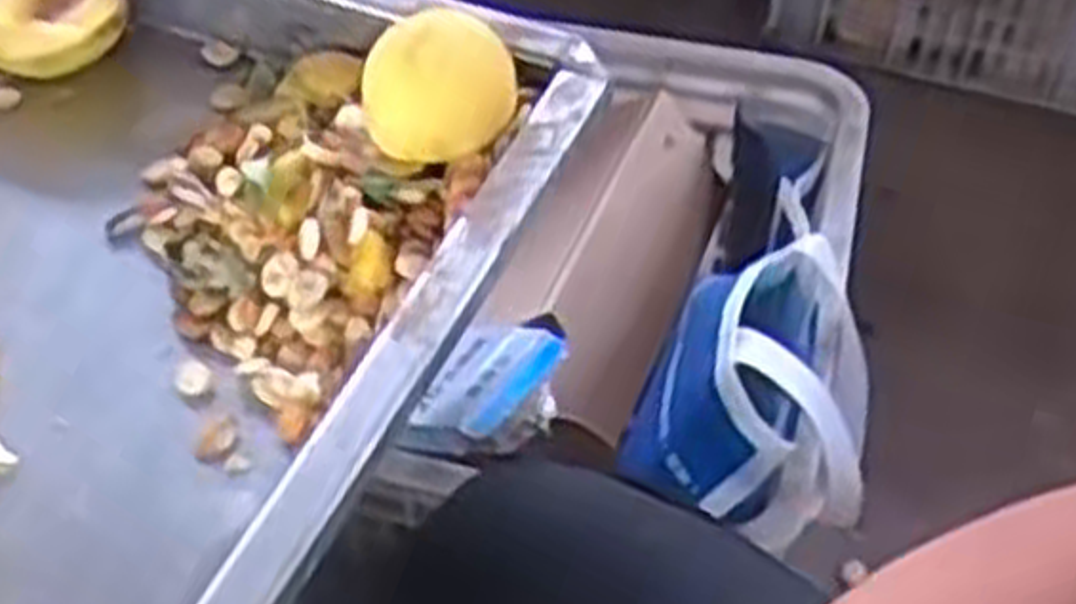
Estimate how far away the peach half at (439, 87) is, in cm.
64.4
